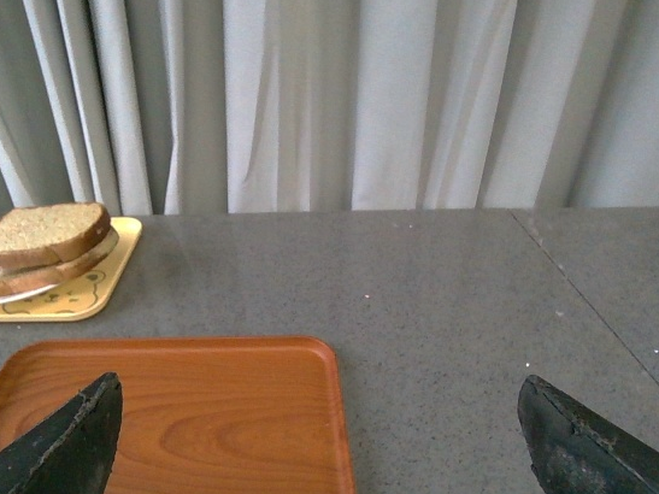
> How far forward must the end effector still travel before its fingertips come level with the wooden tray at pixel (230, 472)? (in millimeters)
Approx. 158 mm.
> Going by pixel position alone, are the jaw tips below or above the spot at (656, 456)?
In the photo, the jaw tips are above the spot at (656, 456).
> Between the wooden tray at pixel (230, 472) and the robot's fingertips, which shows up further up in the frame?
In the frame, the robot's fingertips appear further up.
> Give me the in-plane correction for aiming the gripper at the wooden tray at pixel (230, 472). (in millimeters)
Slide 46 mm left and 229 mm down.
